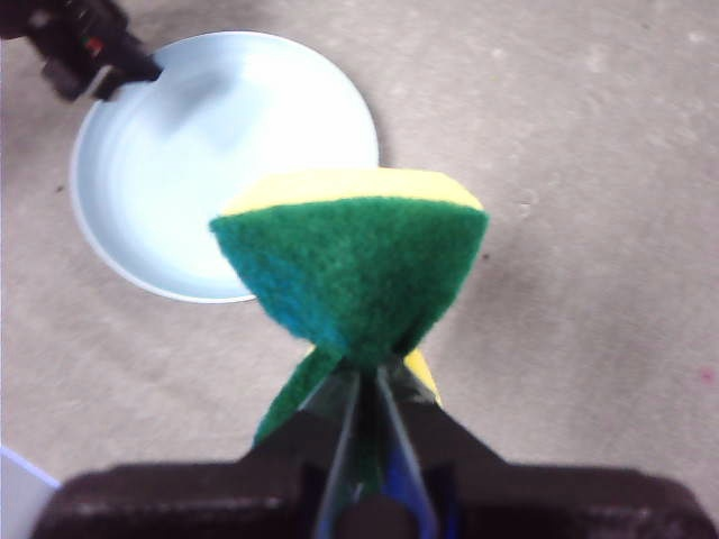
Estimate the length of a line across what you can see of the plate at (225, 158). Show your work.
Real span ≈ 20.3 cm
Edges: (111, 268), (314, 50)
Apparent span = sqrt((314 - 111)^2 + (268 - 50)^2) = 298 px
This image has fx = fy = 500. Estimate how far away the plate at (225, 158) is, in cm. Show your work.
Distance from the camera = focal length * real span / apparent span = 500 * 20.3 / 298 = 34.1 cm
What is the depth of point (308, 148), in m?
0.37
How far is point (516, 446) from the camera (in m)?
0.32
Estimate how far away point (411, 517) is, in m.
0.07
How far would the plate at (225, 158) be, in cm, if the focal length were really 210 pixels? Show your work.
Distance from the camera = focal length * real span / apparent span = 210 * 20.3 / 298 = 14.3 cm
